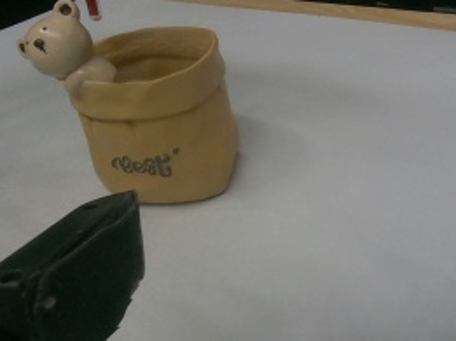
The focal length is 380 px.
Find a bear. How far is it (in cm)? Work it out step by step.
Pixel: (55, 46)
Edges: (38, 69), (89, 38)
Apparent span = sqrt((89 - 38)^2 + (69 - 38)^2) = 60 px
Actual span: about 2.5 cm
Distance = focal length * actual span / apparent span = 380 * 2.5 / 60 = 15.8 cm
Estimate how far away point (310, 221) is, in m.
0.198
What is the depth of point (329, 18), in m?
0.408
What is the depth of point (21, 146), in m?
0.282
